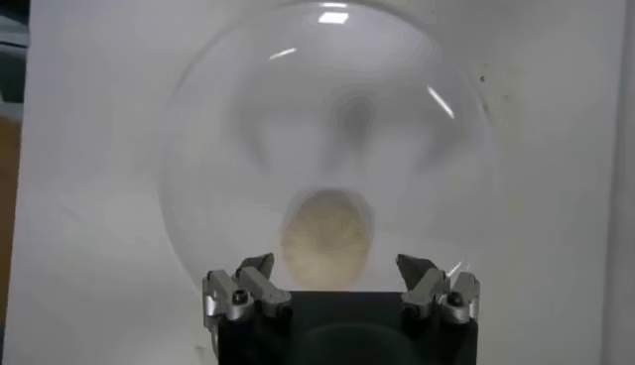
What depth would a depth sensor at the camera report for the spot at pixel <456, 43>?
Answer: Approximately 32.8 cm
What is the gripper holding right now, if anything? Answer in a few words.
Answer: Nothing, its jaws are open
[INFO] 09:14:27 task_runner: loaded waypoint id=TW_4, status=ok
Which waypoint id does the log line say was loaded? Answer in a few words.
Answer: TW_4
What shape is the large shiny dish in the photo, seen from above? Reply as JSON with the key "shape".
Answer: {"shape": "round"}
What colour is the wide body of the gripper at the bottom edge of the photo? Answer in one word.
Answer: Black
